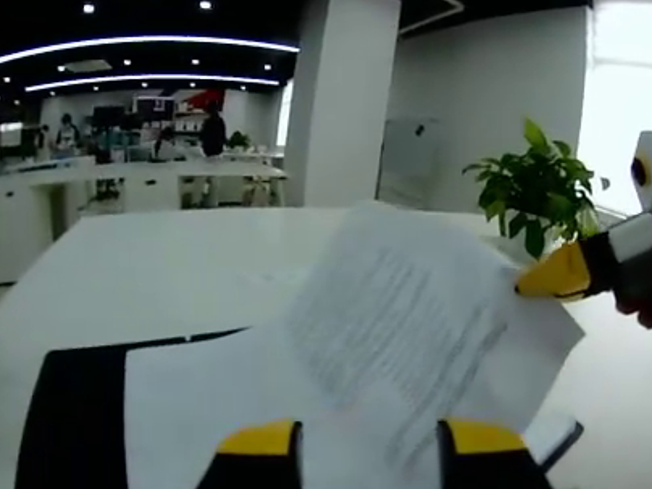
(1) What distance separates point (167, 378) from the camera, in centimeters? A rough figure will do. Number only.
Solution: 29
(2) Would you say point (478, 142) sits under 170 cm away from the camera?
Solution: No.
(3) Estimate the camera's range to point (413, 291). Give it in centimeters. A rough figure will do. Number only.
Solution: 26
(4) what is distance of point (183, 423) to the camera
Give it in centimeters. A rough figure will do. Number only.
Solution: 24
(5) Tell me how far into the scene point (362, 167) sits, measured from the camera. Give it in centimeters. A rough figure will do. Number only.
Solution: 310
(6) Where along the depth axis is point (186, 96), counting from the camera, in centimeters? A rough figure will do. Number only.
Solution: 592
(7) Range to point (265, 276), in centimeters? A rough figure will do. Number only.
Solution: 56
